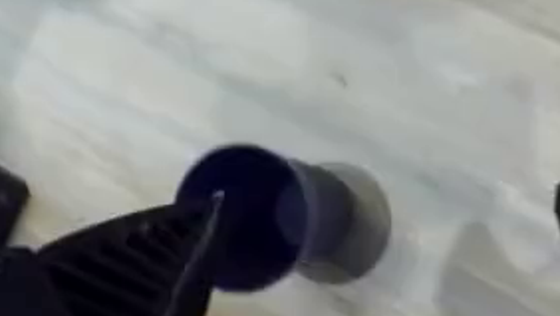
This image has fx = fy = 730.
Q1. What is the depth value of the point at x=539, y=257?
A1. 0.407m

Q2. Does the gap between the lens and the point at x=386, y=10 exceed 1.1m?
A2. no

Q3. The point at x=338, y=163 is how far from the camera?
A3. 0.461m

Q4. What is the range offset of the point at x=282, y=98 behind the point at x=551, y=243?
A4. 0.074m

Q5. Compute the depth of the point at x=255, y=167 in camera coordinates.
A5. 0.422m

